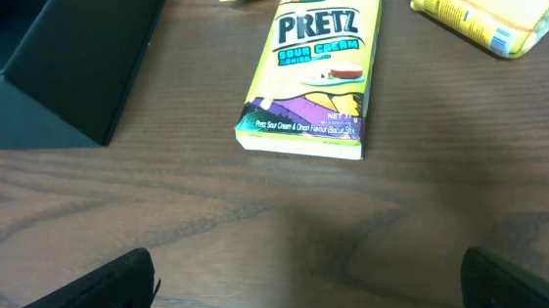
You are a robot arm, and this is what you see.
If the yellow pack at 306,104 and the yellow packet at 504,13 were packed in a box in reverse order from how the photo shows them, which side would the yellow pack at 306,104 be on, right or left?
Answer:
right
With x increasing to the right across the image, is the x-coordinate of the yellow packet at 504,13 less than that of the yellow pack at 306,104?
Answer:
no
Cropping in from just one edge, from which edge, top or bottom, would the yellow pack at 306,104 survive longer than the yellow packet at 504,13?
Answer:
top
